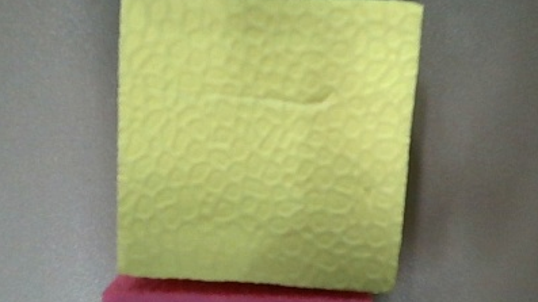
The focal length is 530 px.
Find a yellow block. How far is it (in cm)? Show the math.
Location: (266, 104)
Edge pixels: (120, 128), (408, 147)
Span in the image = sqrt((408 - 120)^2 + (147 - 128)^2) = 289 px
True span: about 6.0 cm
Distance = focal length * true span / span in the image = 530 * 6.0 / 289 = 11.0 cm
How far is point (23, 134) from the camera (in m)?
0.166
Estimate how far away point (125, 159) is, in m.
0.108
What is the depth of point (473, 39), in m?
0.161
